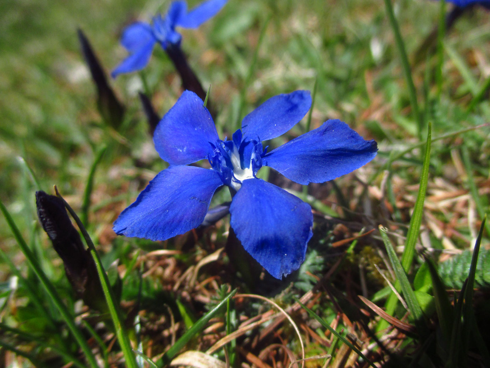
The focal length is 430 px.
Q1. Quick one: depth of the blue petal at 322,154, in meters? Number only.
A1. 0.040

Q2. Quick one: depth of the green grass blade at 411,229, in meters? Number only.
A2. 0.044

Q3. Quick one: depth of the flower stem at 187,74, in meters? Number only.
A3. 0.060

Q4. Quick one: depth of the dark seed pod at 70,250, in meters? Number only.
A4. 0.045

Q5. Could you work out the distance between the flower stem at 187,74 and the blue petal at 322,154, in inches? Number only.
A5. 1.1

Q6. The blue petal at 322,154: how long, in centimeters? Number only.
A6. 1.1

